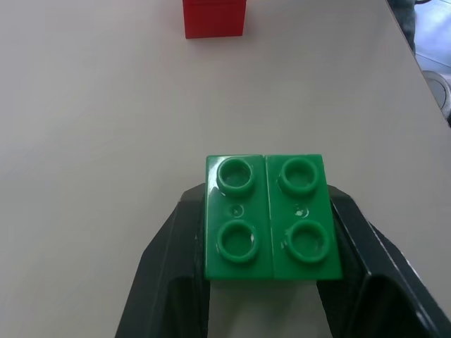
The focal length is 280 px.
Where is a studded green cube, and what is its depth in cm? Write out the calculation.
Pixel: (270, 230)
Edge pixels: (205, 217), (331, 217)
Size in pixels = 331 - 205 = 126 px
True size: about 3.2 cm
Distance from the camera = focal length * true size / size in pixels = 280 * 3.2 / 126 = 7.1 cm
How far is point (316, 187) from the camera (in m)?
0.07
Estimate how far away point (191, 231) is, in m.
0.07
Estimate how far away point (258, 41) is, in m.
0.15
